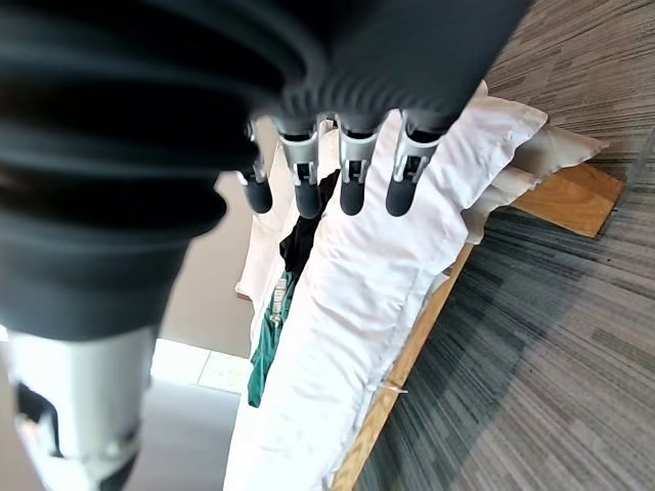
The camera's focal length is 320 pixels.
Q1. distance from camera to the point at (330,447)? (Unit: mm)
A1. 784 mm

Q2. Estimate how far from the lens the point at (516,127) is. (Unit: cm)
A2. 56.2 cm

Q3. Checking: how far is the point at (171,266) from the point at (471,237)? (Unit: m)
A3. 0.675 m

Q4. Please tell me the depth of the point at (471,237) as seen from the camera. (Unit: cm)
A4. 64.7 cm

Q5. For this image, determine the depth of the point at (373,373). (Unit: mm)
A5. 735 mm

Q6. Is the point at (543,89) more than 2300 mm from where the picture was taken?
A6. no

